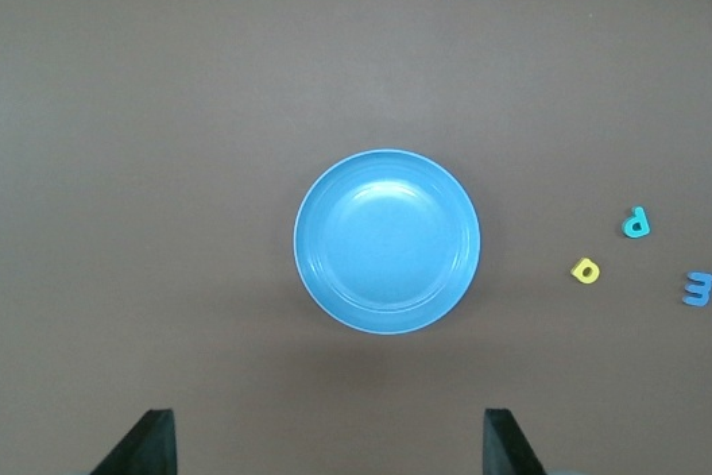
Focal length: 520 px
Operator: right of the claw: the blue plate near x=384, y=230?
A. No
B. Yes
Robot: B.
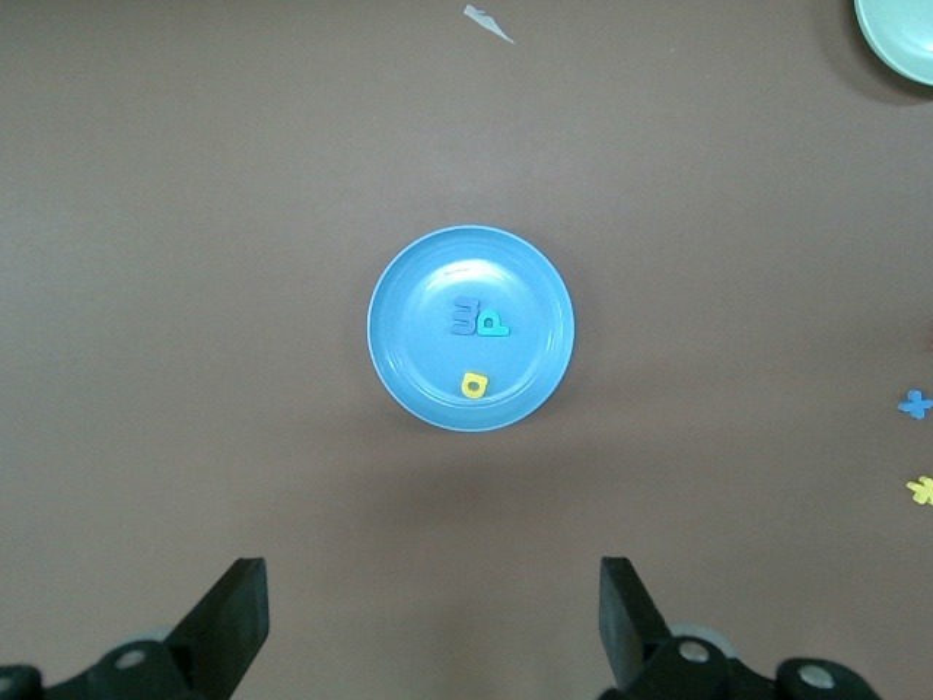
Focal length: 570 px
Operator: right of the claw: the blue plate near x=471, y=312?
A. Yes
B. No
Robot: A.
